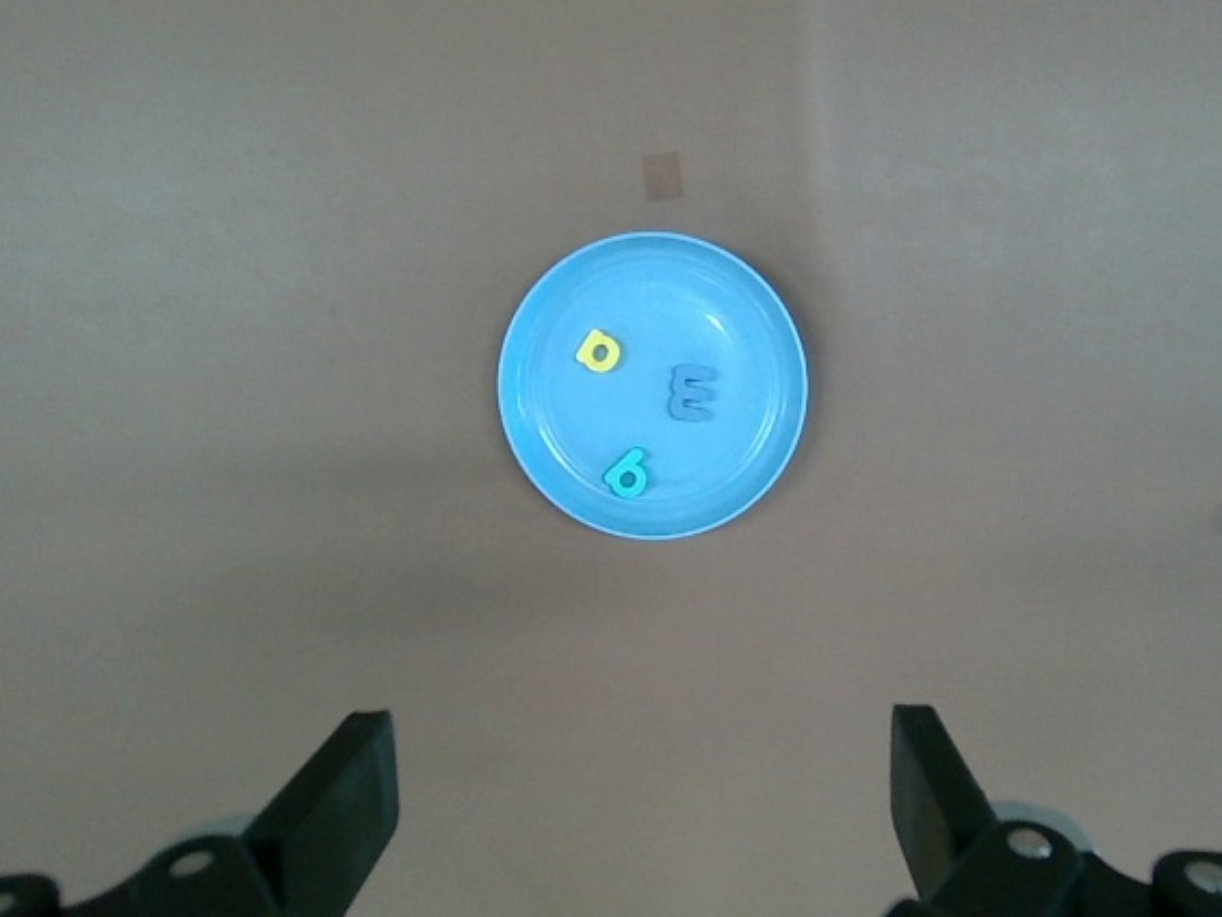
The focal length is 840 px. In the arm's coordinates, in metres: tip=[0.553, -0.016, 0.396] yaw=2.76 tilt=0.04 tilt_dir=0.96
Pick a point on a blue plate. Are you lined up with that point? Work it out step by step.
Blue plate: pixel (653, 384)
Spot straight below the gripper: (691, 423)
Offset right in the picture ≈ -0.024 m
Offset up in the picture ≈ 0.026 m
Picture right, in the arm's axes = (cos(yaw), sin(yaw)) = (cos(2.76), sin(2.76)) = (-0.928, 0.372)
Picture up, in the arm's axes = (-sin(yaw), cos(yaw)) = (-0.372, -0.928)
Move = offset right × picture right + offset up × picture up = -0.024 × (-0.928, 0.372) + 0.026 × (-0.372, -0.928) = (0.013, -0.033) m
Target = tip + move = (0.553, -0.016) + (0.013, -0.033) = (0.566, -0.049) m
Distance to move = √(0.013² + (-0.033)²) = 0.035 m
Lined up (within 0.02 m)? 0.035 ≥ 0.02, so no
